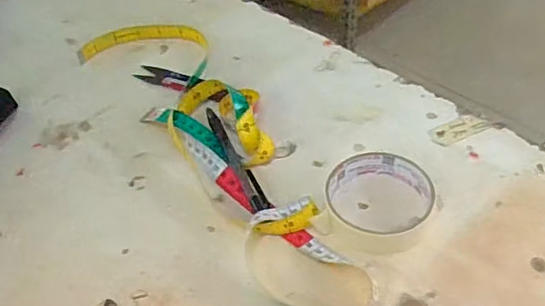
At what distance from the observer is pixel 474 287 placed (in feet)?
1.232

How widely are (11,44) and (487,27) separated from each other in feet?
6.012

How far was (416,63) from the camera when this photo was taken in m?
2.041

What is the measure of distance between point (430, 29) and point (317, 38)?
61.58 inches

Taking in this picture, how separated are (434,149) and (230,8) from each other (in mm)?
314

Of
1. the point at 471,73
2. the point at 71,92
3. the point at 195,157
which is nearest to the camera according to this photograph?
the point at 195,157

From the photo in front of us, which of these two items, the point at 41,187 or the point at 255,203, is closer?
the point at 255,203

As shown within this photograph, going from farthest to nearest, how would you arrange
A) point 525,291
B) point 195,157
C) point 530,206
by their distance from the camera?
point 195,157 → point 530,206 → point 525,291

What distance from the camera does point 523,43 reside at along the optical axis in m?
2.070

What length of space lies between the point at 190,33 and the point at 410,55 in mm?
1559

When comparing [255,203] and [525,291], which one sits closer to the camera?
[525,291]

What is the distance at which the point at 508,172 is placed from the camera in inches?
17.52

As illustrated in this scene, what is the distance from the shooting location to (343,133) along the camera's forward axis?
1.621 feet

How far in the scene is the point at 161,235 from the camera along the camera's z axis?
434mm

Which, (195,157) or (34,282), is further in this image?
(195,157)

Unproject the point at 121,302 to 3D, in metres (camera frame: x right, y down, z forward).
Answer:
(-0.108, 0.107, 0.390)

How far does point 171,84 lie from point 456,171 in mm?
292

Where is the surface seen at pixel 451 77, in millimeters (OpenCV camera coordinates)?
(677, -286, 2065)

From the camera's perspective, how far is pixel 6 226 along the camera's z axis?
1.460 ft

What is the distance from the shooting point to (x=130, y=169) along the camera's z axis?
480 millimetres

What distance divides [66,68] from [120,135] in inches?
5.45

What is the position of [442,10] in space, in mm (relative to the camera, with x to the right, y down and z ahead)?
(631, -531, 2027)

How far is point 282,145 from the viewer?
48.3 centimetres
